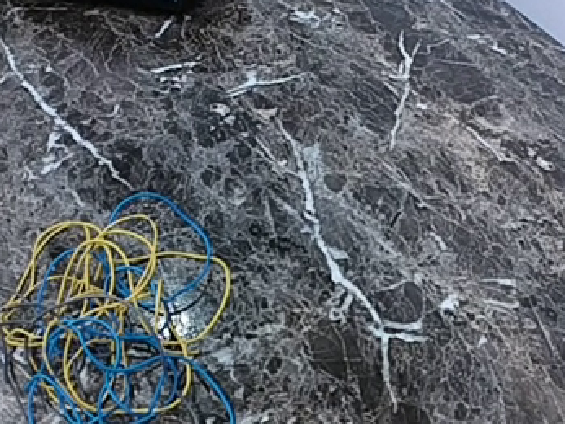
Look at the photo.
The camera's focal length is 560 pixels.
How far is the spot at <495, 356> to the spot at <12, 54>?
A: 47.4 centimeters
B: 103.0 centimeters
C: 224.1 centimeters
A
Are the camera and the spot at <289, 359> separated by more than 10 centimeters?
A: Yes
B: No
A
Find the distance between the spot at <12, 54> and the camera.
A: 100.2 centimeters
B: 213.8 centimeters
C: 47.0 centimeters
C
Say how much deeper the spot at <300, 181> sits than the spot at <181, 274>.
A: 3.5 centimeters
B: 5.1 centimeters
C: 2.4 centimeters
B
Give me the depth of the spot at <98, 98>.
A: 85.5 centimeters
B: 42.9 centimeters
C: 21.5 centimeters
B
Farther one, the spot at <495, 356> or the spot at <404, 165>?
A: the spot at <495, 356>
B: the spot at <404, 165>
B
